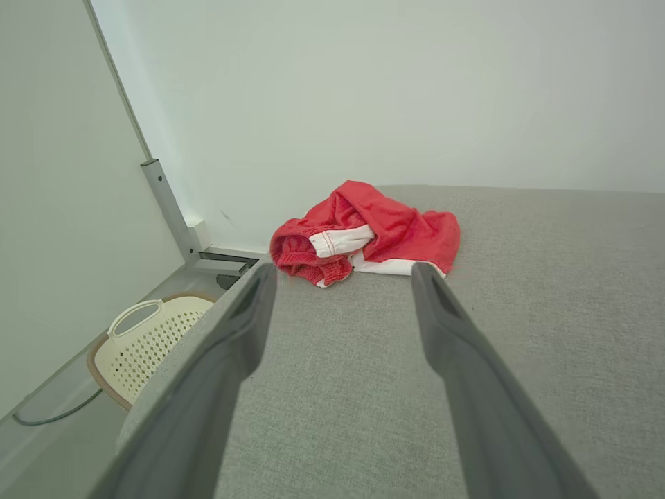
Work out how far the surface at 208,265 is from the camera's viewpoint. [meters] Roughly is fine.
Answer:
It's about 1.01 m away.
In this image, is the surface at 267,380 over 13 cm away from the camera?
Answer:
yes
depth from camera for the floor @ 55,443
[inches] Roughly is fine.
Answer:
It's 28 in away.
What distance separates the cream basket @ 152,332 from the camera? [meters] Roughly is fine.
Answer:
Approximately 0.74 m.
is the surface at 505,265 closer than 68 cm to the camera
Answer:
yes
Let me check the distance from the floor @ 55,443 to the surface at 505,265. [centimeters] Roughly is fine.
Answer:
approx 97 cm
